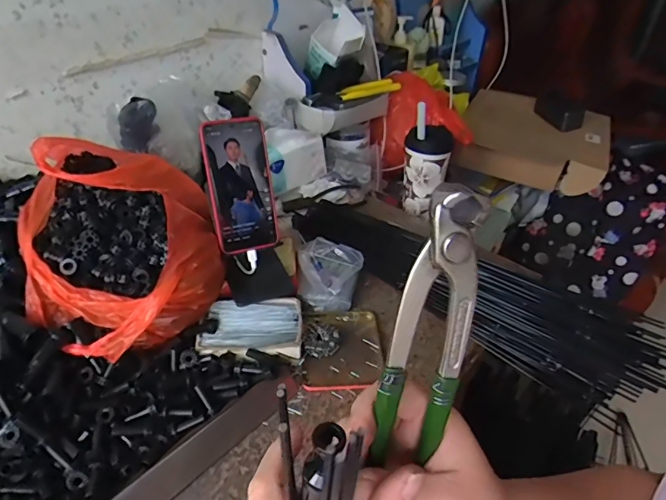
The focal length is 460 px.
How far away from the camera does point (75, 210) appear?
0.554 meters

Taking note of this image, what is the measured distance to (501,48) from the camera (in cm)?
136.3

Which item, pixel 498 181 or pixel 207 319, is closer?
pixel 207 319

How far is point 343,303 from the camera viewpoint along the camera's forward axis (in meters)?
0.627

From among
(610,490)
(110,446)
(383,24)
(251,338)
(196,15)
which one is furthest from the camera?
(383,24)

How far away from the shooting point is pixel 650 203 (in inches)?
46.77

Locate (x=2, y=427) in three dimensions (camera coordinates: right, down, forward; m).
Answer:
(-0.313, 0.168, 0.432)

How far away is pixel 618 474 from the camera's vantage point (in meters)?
0.345

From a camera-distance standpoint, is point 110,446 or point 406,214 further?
point 406,214

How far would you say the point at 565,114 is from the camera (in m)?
1.105

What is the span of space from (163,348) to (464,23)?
4.101 ft

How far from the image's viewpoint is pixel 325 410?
51.7 cm

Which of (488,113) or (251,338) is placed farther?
(488,113)

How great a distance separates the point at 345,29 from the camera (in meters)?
0.923

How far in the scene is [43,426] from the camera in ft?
1.471

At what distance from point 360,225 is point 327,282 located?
16.8 centimetres

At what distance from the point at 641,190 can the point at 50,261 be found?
4.421 ft

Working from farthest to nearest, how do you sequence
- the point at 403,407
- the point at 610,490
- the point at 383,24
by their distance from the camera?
the point at 383,24 → the point at 610,490 → the point at 403,407

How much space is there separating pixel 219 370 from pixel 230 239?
0.161 meters

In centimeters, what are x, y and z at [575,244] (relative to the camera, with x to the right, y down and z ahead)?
(67.8, -1.6, 127.7)

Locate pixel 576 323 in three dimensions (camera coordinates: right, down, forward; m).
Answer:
(0.310, 0.093, 0.580)

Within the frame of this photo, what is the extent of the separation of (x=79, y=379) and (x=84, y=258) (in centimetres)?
13.8

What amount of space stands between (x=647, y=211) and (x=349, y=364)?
1.036 metres
